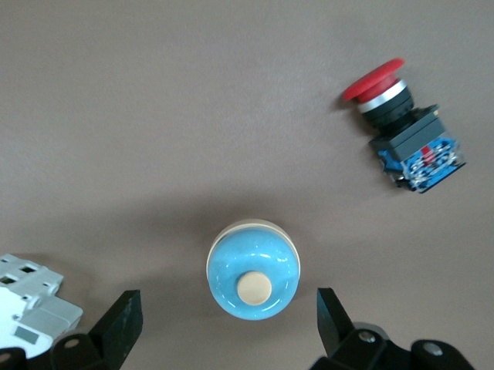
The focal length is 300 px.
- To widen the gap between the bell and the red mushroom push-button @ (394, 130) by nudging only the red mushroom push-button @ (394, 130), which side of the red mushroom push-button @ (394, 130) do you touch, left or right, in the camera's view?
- Left
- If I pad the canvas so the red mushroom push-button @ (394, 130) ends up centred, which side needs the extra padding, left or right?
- Right
